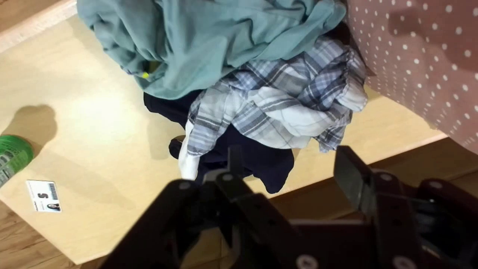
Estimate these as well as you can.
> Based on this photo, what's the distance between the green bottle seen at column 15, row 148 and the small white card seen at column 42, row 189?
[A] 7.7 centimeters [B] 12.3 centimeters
B
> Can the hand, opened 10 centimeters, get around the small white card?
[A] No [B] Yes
B
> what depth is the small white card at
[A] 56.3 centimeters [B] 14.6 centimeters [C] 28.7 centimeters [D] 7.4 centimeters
A
